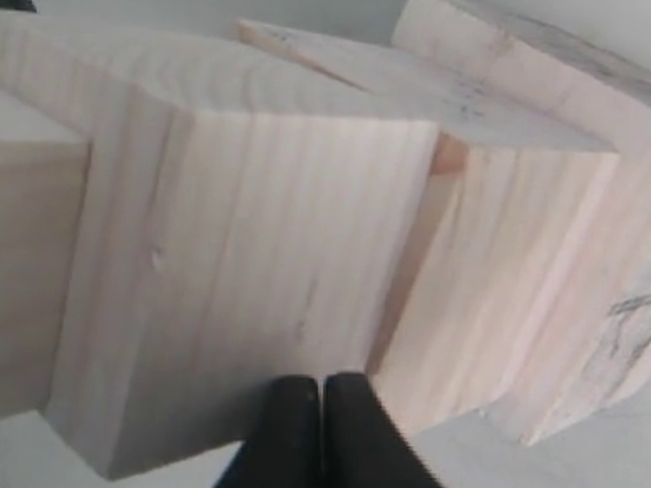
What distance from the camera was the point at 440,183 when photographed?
0.417 ft

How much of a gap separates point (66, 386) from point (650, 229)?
0.382 feet

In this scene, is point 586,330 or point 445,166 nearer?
point 445,166

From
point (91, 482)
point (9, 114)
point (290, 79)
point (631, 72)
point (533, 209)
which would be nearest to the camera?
point (9, 114)

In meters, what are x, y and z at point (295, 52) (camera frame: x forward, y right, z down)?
(0.144, -0.005, -0.034)

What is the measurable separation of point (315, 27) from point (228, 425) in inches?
9.13

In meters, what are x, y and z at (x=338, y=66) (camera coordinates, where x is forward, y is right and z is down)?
(0.145, 0.002, -0.032)

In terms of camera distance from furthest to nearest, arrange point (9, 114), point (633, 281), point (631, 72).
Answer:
1. point (631, 72)
2. point (633, 281)
3. point (9, 114)

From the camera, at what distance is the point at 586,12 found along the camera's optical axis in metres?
0.25

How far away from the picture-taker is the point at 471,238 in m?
0.14

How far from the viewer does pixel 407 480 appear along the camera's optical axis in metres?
0.09

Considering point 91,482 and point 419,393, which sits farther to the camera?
point 91,482

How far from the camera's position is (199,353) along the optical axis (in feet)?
0.36

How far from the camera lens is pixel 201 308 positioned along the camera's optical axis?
106 millimetres

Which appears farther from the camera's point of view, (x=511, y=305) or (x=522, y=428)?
(x=522, y=428)

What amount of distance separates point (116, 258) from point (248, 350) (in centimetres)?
2.4

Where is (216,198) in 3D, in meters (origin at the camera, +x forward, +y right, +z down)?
(0.100, -0.013, -0.006)

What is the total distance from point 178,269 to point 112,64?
0.092ft

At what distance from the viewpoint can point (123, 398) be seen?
105 millimetres

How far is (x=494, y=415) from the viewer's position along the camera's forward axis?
0.634 feet

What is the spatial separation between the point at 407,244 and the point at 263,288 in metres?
0.03

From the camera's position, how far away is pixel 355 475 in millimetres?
89
